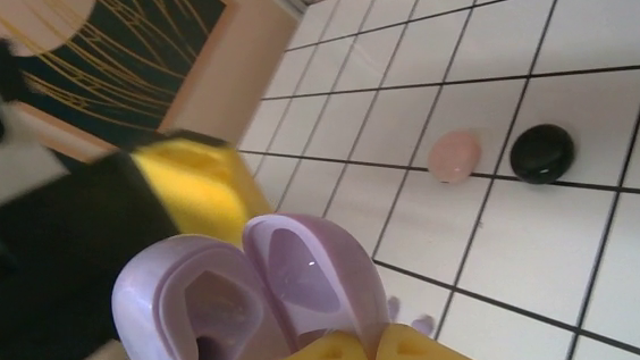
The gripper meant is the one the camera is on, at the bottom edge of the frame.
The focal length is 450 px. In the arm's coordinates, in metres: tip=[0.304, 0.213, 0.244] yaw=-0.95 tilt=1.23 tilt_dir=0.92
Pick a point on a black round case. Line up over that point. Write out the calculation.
Black round case: pixel (541, 152)
Where the gripper would land: (372, 354)
Gap right in the picture ~ -0.001 m
Gap up in the picture ~ 0.195 m
Picture right, in the arm's axes = (cos(yaw), sin(yaw)) = (cos(-0.95), sin(-0.95)) = (0.582, -0.813)
Picture up, in the arm's axes = (-sin(yaw), cos(yaw)) = (0.813, 0.582)
Move = gap right * picture right + gap up * picture up = -0.001 * (0.582, -0.813) + 0.195 * (0.813, 0.582) = (0.158, 0.114) m
Goal = tip + move = (0.304, 0.213) + (0.158, 0.114) = (0.462, 0.327) m
Distance to move = sqrt(0.158**2 + 0.114**2) = 0.195 m
Lined up before moving (within 0.02 m)? 0.195 >= 0.02, so no
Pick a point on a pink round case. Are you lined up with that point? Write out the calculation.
Pink round case: pixel (454, 155)
Where the gripper would land: (372, 354)
Gap right in the picture ~ -0.071 m (as if seen from straight overhead; perspective puts the point's pixel right of the landing spot)
Gap up in the picture ~ 0.234 m
Picture right, in the arm's axes = (cos(yaw), sin(yaw)) = (cos(-0.95), sin(-0.95)) = (0.582, -0.813)
Picture up, in the arm's axes = (-sin(yaw), cos(yaw)) = (0.813, 0.582)
Move = gap right * picture right + gap up * picture up = -0.071 * (0.582, -0.813) + 0.234 * (0.813, 0.582) = (0.149, 0.194) m
Goal = tip + move = (0.304, 0.213) + (0.149, 0.194) = (0.453, 0.407) m
Distance to move = sqrt(0.149**2 + 0.194**2) = 0.245 m
Lined up (within 0.02 m)? 0.245 >= 0.02, so no
